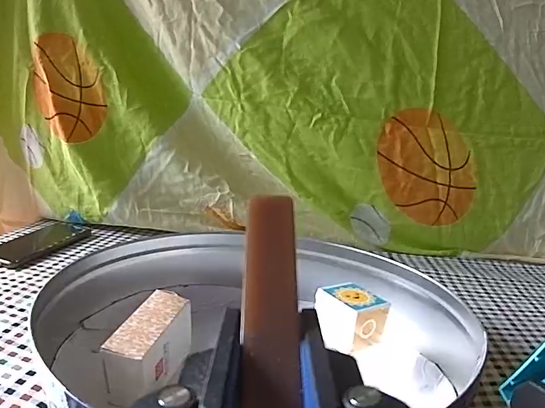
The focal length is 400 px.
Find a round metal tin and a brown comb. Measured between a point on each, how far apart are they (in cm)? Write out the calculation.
Round metal tin: at (410, 289), depth ≈ 29.0 cm
Brown comb: at (269, 335), depth ≈ 10.6 cm
Gap across the image ≈ 11.2 cm
Depth gap = 29.0 - 10.6 = 18.4 cm
Straight-line distance = √(gap across the image² + depth gap²) = √(11.2² + 18.4²) = 21.5 cm
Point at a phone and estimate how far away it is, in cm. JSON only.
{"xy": [35, 245], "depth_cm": 43.2}
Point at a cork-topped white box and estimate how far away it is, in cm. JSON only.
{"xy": [146, 342], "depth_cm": 20.1}
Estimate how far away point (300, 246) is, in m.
0.350
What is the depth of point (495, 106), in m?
0.473
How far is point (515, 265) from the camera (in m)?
0.527
